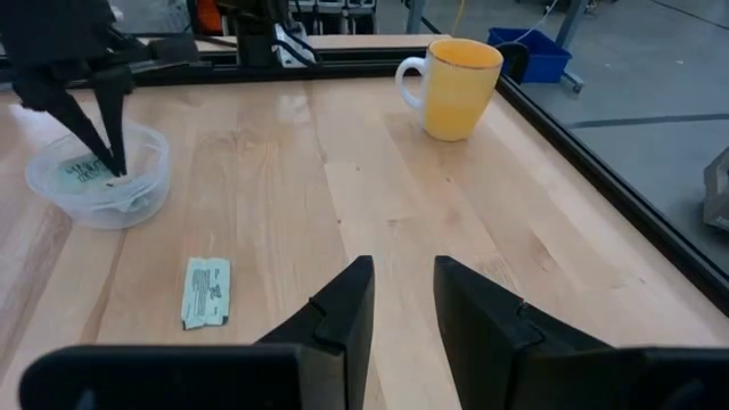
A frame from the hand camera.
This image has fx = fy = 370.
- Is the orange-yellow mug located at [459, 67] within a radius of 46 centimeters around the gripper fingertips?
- yes
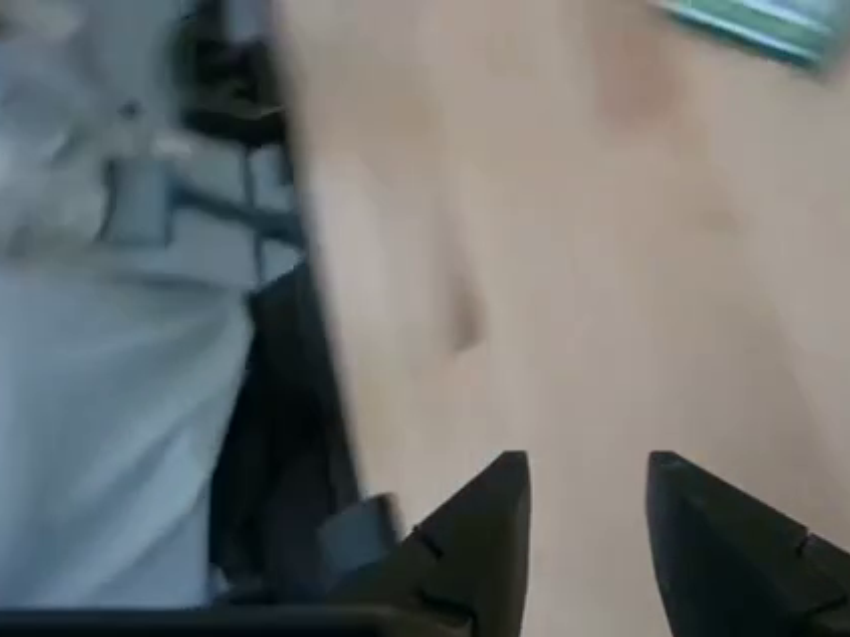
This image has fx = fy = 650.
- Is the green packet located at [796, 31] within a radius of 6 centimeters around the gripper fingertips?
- no
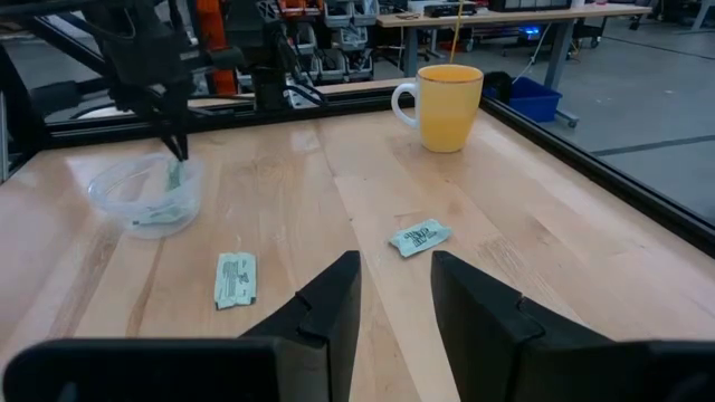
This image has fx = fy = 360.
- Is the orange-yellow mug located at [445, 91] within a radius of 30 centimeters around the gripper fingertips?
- no
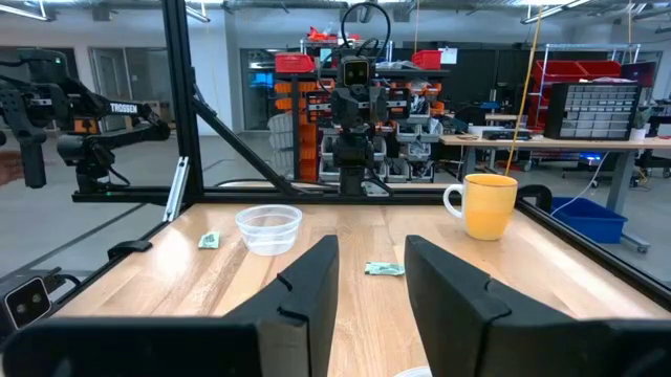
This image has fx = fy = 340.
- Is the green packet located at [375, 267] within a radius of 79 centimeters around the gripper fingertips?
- yes
